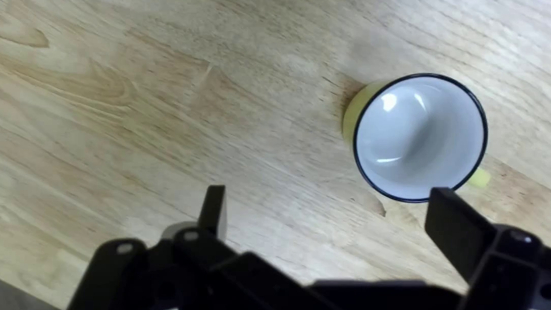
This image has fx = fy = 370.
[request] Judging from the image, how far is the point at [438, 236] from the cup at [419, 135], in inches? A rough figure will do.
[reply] approx 9 inches
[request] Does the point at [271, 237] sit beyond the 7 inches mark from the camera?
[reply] Yes
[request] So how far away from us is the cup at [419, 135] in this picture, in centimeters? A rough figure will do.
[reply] About 36 centimeters.
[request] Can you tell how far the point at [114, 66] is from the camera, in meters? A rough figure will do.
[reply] That's 0.35 meters.
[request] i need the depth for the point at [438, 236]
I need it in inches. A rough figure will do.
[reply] Close to 6 inches.
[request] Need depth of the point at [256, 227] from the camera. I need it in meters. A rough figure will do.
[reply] Maybe 0.39 meters.
